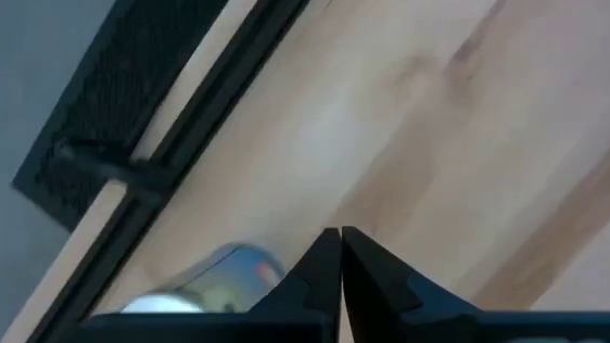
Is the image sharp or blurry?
The image is blurry, with soft edges and little fine detail.
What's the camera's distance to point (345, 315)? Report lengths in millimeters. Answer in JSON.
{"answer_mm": 222}
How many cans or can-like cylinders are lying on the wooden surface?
There is one can-like cylinder on the wooden surface.
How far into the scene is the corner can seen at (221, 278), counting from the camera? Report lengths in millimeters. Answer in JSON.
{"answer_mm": 188}
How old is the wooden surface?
The photo can't show its age.
